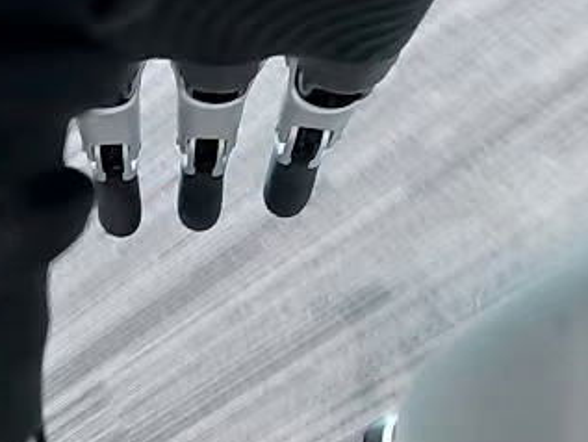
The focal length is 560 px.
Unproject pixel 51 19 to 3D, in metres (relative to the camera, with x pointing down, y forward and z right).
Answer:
(-0.020, 0.052, -0.024)

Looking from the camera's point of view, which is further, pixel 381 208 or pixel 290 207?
pixel 381 208

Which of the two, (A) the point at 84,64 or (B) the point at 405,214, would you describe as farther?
(B) the point at 405,214

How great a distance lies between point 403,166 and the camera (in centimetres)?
58.7

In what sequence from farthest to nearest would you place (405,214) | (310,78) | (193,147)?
(405,214)
(193,147)
(310,78)

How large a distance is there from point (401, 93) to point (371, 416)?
31.8cm

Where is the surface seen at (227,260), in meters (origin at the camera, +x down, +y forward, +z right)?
(0.044, 0.610, -0.073)

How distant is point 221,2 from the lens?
7.4 cm

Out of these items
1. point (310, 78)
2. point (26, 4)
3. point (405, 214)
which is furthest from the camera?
point (405, 214)

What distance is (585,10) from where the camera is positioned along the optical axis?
1.910 feet

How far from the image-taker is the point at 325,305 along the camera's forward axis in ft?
1.88

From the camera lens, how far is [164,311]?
2.018ft

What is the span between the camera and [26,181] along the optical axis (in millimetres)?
53

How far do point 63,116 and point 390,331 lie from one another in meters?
0.52

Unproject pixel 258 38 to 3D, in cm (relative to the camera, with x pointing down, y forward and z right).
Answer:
(-2.7, 8.6, -0.6)

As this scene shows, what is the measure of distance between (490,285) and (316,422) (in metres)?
0.20

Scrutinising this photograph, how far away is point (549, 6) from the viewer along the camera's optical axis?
590 mm

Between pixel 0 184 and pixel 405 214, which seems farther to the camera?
pixel 405 214

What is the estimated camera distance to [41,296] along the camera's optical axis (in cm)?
6.2

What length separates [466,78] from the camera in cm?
59.3

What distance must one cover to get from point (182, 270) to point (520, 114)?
0.36m

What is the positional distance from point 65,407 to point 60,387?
26 millimetres
